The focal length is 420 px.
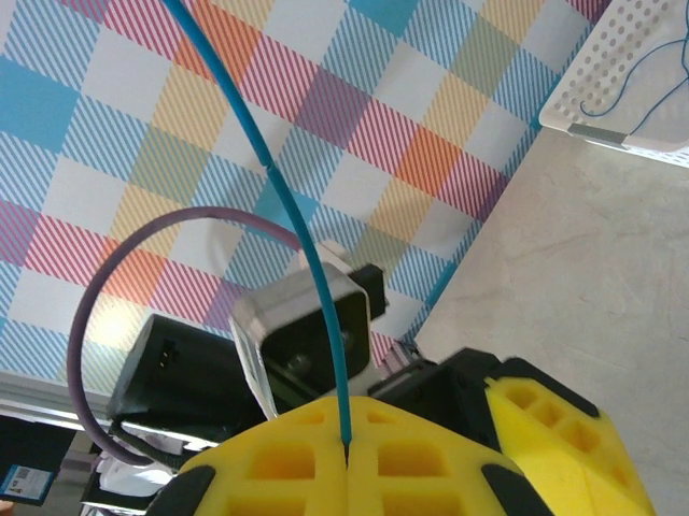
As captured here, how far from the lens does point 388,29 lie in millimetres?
593

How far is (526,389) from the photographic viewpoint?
6.38 inches

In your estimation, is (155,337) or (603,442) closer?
(603,442)

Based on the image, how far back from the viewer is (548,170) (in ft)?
1.96

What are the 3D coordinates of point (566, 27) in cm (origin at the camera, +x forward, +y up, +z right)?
(65.1, 36.2, 35.4)

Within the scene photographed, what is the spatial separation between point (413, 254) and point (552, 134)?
0.913 feet

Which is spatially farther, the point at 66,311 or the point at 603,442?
the point at 66,311

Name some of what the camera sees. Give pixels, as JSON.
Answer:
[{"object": "blue cable", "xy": [291, 215]}]

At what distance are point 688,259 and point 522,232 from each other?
218mm

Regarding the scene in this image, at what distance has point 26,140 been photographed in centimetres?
54.1

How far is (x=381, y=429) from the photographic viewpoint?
0.07 meters

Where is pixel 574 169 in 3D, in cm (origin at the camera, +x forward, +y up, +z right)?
(55.7, 12.0, 31.1)

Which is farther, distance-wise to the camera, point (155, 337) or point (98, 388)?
point (98, 388)

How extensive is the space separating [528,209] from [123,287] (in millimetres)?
610

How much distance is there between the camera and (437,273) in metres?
0.76

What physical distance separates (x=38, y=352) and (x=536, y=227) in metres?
0.76

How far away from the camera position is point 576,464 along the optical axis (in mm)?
131

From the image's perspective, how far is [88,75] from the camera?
53.2cm
